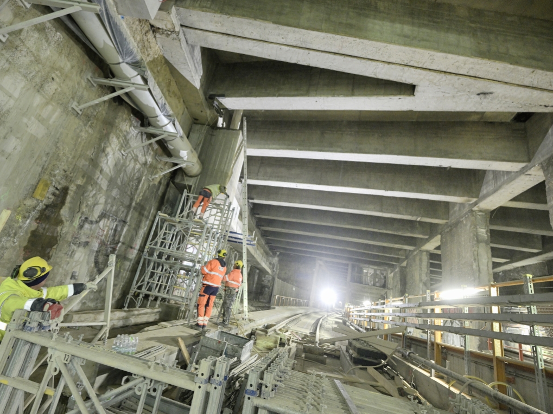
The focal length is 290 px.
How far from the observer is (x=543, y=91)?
521 cm

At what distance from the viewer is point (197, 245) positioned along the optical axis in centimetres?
826

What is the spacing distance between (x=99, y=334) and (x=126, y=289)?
431cm

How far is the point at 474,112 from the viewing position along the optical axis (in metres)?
7.71

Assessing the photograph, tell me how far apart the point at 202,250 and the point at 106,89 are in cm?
448

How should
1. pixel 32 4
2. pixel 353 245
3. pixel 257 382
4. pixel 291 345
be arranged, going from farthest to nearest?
pixel 353 245 > pixel 291 345 > pixel 32 4 > pixel 257 382

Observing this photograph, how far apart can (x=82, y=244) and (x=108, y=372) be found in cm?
320

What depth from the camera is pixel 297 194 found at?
507 inches

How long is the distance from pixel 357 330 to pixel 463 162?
835 cm

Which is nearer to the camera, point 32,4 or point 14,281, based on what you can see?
point 14,281

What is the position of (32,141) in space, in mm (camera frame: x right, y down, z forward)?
(-3854, -1039, 4237)

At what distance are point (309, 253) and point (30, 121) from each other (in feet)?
82.7

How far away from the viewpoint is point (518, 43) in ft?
16.1

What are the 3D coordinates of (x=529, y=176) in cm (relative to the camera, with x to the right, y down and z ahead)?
(625, -78, 748)

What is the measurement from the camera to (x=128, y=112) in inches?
251

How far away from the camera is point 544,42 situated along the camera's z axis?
16.1ft

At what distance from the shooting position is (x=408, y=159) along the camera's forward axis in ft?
26.9

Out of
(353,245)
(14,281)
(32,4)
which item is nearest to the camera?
(14,281)

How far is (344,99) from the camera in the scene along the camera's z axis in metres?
6.69

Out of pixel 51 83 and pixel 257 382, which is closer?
pixel 257 382

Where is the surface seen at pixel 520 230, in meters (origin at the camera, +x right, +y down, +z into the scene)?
(8.77, 0.82, 10.99)

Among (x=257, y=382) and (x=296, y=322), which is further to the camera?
(x=296, y=322)

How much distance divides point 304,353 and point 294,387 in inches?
260
